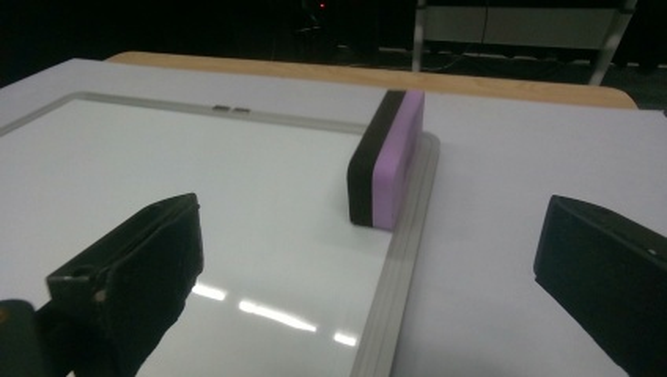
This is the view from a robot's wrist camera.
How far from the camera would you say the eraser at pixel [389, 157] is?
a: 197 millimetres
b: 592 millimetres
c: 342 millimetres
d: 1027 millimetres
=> a
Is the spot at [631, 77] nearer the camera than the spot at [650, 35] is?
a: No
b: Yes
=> a
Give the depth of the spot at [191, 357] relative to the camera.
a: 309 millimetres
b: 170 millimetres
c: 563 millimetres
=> b
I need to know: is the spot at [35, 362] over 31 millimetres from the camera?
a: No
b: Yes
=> b
